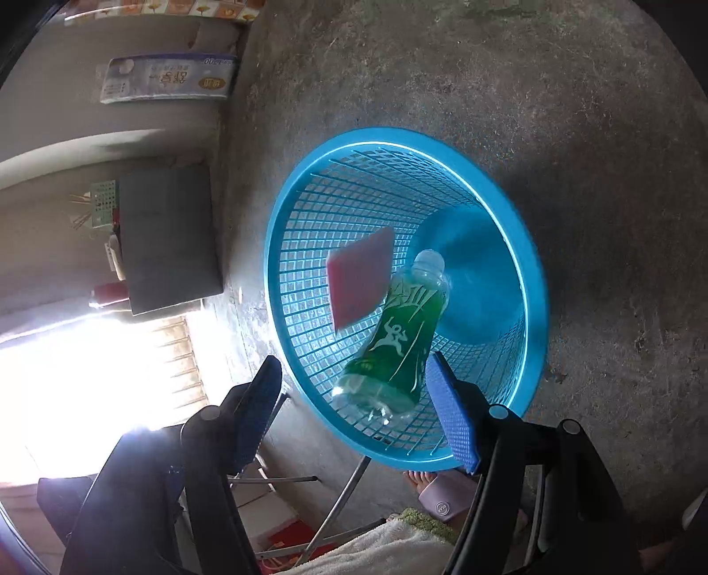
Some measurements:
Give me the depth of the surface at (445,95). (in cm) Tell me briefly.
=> The depth of the surface at (445,95) is 28.4cm.
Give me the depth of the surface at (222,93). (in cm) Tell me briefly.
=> The depth of the surface at (222,93) is 72.7cm.
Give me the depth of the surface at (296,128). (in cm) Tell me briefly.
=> The depth of the surface at (296,128) is 52.2cm.
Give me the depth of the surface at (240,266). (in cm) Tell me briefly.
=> The depth of the surface at (240,266) is 85.6cm.
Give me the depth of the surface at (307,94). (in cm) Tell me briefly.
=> The depth of the surface at (307,94) is 47.5cm.
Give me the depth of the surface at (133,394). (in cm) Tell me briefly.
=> The depth of the surface at (133,394) is 175.3cm.
